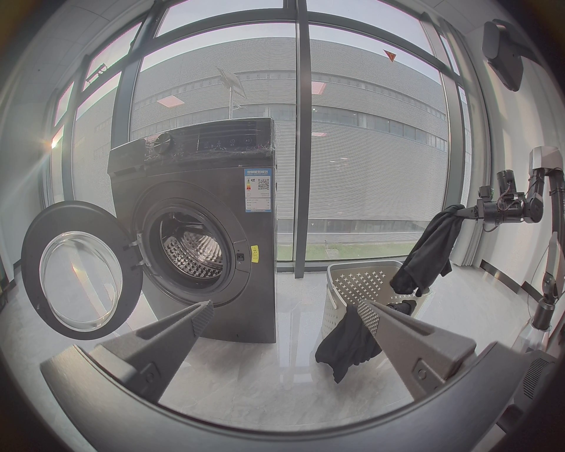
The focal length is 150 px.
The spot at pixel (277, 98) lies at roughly 82 cm from the camera.
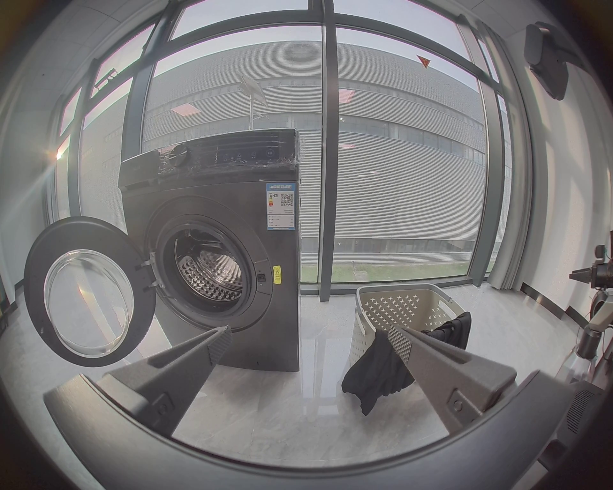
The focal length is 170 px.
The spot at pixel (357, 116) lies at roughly 82 cm from the camera.
